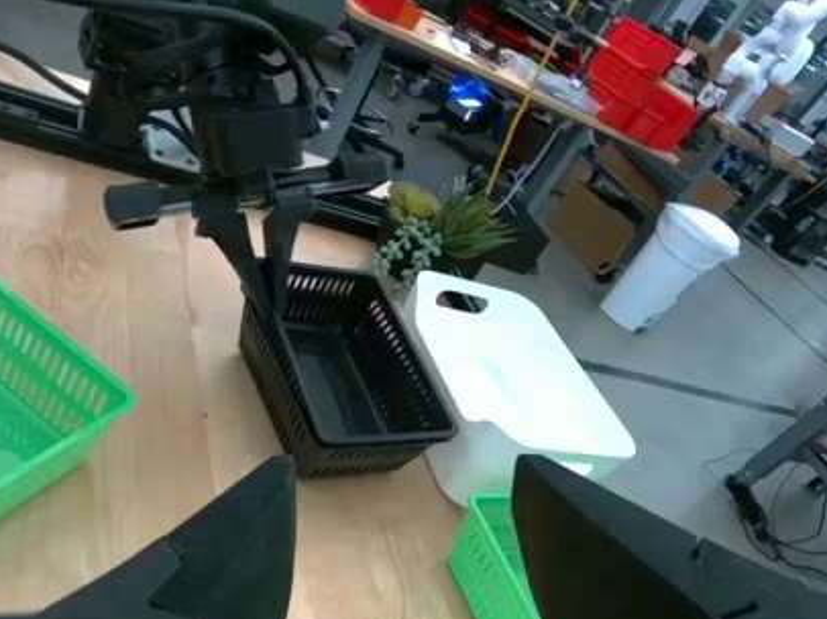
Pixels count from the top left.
How far are the gripper fingertips from the black basket located at 345,385?
A) 39.7 centimeters B) 23.9 centimeters
A
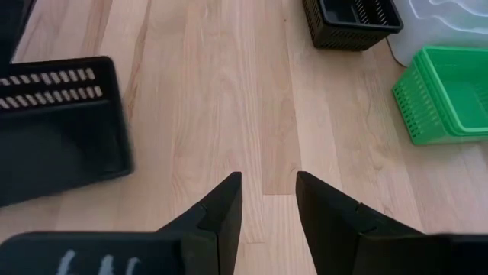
How far are the gripper fingertips from the black basket located at 65,149?
A) 21.3 centimeters B) 11.7 centimeters
A
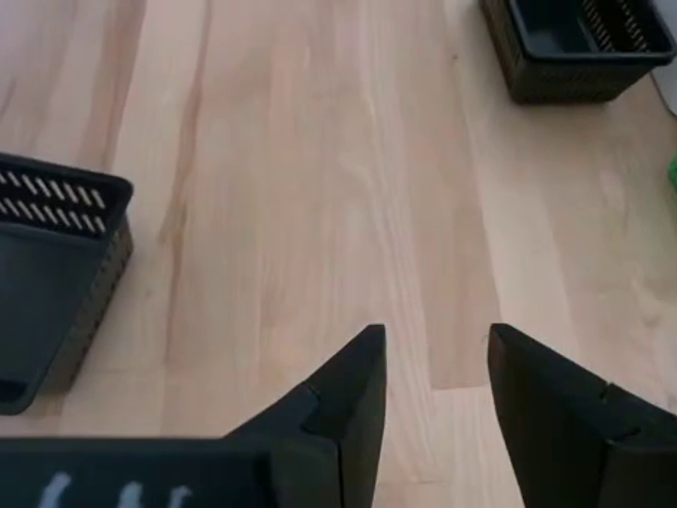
How far are the gripper fingertips from the black basket located at 29,230?
A) 49.4 centimeters B) 25.6 centimeters
B
